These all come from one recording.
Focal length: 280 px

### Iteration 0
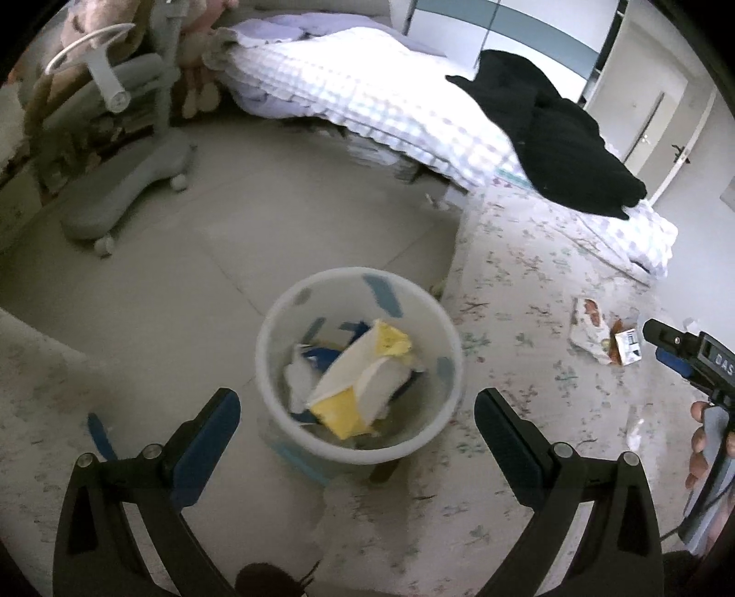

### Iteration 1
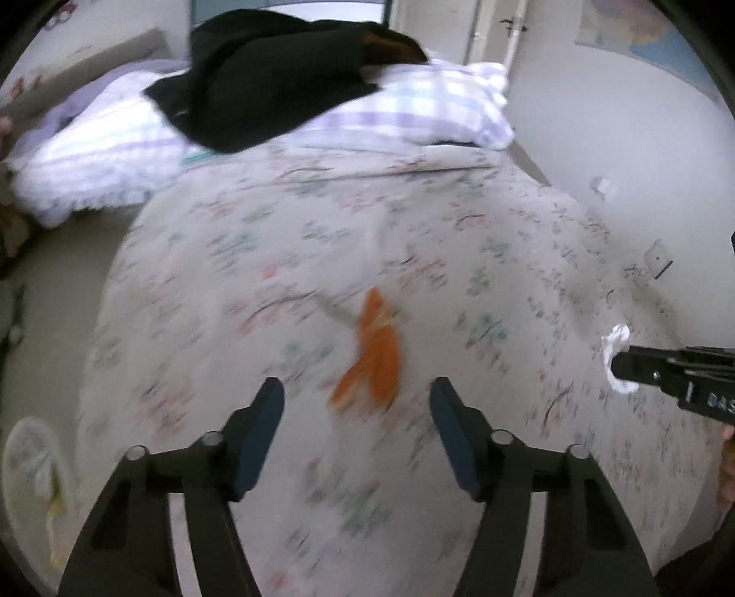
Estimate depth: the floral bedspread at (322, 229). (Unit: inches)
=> 9.1 inches
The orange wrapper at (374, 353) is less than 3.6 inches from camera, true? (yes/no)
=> no
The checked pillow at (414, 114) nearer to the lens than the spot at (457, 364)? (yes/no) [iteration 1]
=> no
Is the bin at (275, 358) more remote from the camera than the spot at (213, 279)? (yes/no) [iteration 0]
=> no
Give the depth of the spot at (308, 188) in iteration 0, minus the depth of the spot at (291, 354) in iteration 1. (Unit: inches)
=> 24.8 inches
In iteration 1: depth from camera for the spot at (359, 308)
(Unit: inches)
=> 7.3 inches
